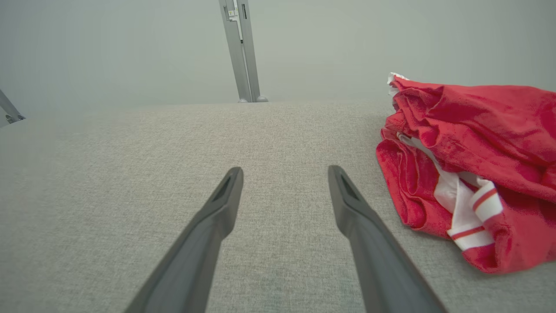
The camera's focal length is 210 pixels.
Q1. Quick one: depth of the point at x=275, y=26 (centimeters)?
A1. 59.3 cm

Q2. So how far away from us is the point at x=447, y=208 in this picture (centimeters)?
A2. 17.3 cm

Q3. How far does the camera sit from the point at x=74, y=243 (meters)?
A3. 0.183 m

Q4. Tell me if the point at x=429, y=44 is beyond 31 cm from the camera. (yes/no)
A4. Yes

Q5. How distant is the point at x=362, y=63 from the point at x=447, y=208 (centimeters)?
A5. 56.0 cm

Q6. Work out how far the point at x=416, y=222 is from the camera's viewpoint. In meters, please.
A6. 0.165 m

